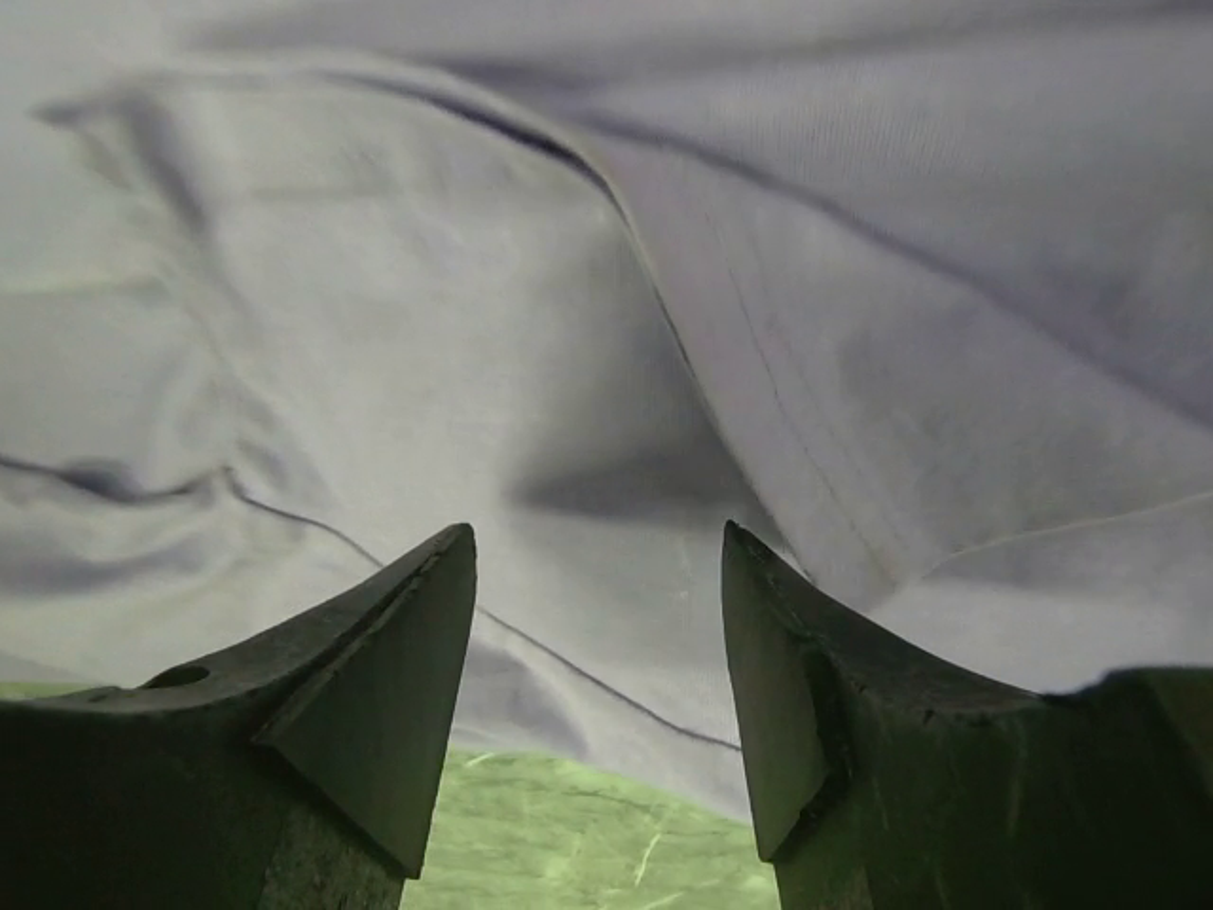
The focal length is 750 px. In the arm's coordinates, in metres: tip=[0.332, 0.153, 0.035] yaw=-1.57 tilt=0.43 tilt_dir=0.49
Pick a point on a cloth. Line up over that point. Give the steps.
Cloth: at (364, 292)
Where the gripper would land: (619, 487)
Gap right in the picture ≈ -0.054 m
Gap up in the picture ≈ 0.043 m
Picture right, in the arm's axes = (cos(yaw), sin(yaw)) = (cos(-1.57), sin(-1.57)) = (0.001, -1.000)
Picture up, in the arm's axes = (-sin(yaw), cos(yaw)) = (1.000, 0.001)
Move = gap right * picture right + gap up * picture up = -0.054 * (0.001, -1.000) + 0.043 * (1.000, 0.001) = (0.043, 0.054) m
Target = tip + move = (0.332, 0.153) + (0.043, 0.054) = (0.375, 0.207) m
Distance to move = sqrt(0.043^2 + 0.054^2) = 0.069 m
Lined up to begin with (within 0.02 m)? 0.069 >= 0.02, so no
